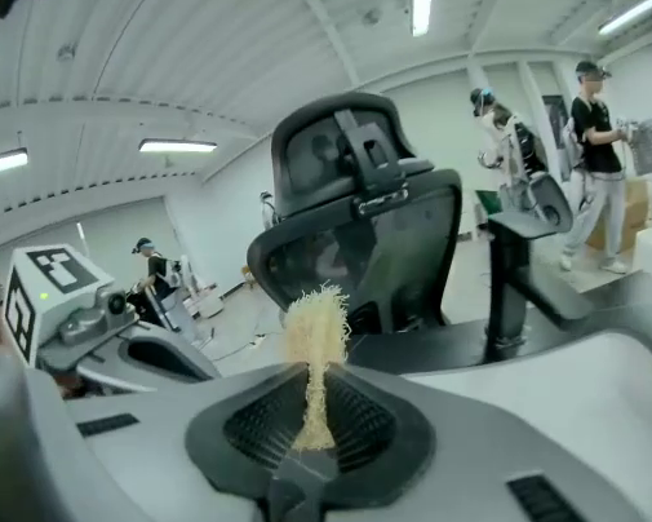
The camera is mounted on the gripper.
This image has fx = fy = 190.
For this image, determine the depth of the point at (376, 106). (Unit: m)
0.321 metres

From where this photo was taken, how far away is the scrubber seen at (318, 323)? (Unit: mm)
113 millimetres

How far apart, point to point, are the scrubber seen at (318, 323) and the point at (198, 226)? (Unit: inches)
179.9 inches

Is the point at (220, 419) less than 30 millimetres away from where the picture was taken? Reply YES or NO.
NO

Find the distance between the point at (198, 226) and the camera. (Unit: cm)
369.6 centimetres

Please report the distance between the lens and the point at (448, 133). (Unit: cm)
246.0 centimetres

